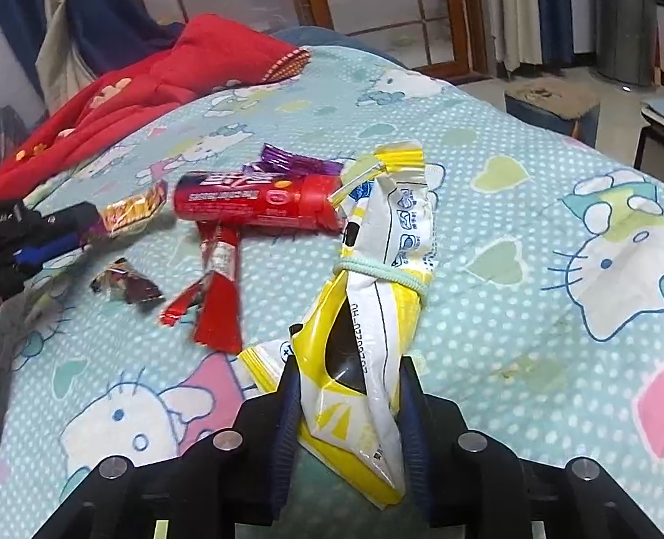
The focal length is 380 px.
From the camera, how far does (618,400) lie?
0.09 metres

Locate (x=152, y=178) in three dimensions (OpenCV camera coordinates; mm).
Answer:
(-171, -86, 328)

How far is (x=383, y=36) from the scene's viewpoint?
5.534 ft

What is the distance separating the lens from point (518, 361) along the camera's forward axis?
0.403 ft

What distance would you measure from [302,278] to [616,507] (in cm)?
16.0

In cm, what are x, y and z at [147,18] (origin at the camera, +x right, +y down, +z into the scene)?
(-72.5, -96.9, 111.7)

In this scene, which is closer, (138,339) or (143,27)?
(138,339)

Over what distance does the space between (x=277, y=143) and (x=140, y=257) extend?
14.6 centimetres

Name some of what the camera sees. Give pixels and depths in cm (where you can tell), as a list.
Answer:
- torn red wrapper (219, 301): 16.6 cm
- red blanket (153, 96): 44.5 cm
- pale green band (384, 270)

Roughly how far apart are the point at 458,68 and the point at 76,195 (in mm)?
2032

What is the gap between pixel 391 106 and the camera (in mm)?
307

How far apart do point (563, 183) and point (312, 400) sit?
18.3 centimetres

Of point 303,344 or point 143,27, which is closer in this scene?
point 303,344

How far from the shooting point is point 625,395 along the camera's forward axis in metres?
0.09

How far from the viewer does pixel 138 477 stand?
6.5 cm

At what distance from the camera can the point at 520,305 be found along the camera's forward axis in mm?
143

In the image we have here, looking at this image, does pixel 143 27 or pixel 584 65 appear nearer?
pixel 143 27

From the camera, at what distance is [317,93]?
1.246ft
